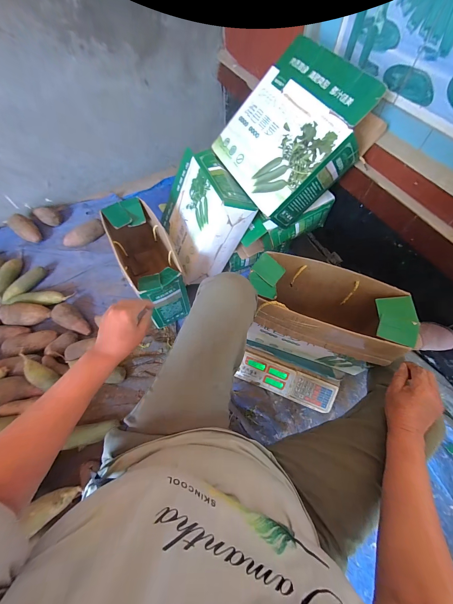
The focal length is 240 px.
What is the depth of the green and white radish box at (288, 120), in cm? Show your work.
Edges: (370, 75), (262, 215)
Physical size ≈ 50.6 cm
Size in pixels = √((370 - 262)² + (215 - 75)²) = 177 px
Distance from the camera = focal length × physical size / size in pixels = 240 × 50.6 / 177 = 68.6 cm
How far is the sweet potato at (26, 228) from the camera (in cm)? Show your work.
Edges: (12, 215), (39, 242)
Physical size ≈ 16.1 cm
Size in pixels = √((39 - 12)² + (242 - 215)²) = 38 px
Distance from the camera = focal length × physical size / size in pixels = 240 × 16.1 / 38 = 101.7 cm
